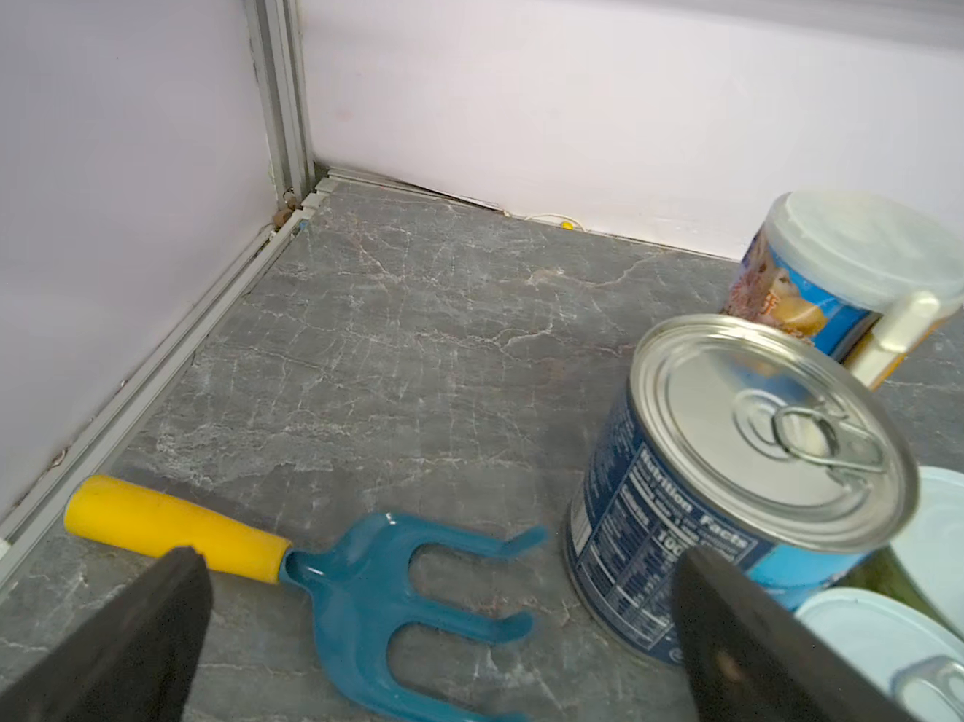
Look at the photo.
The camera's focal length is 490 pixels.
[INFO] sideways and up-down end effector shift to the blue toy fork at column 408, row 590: 0.4 in to the left and 4.8 in down.
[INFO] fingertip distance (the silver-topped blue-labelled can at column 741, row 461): 4.5 in.
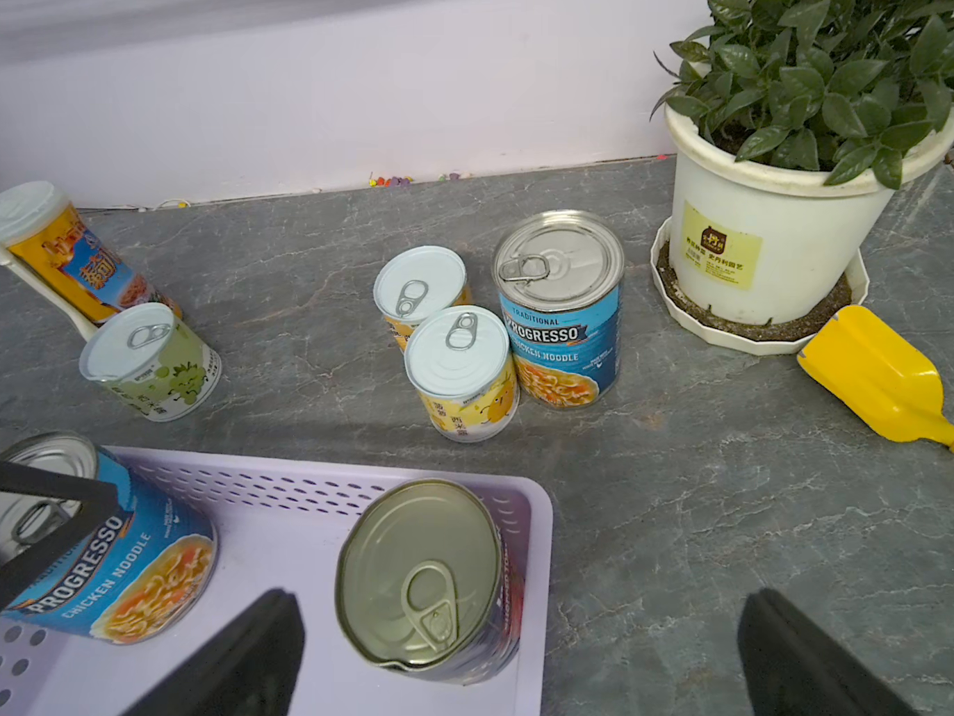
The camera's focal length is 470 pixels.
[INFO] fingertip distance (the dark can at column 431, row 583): 4.6 in.
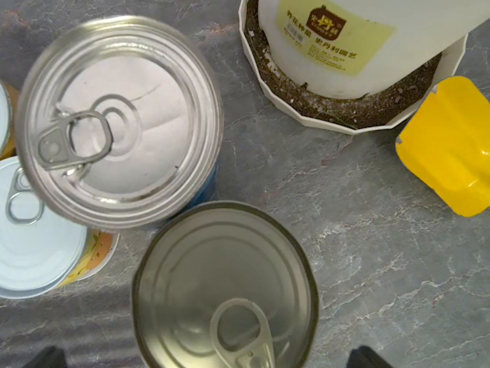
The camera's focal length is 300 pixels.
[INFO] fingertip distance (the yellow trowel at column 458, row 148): 9.1 in.
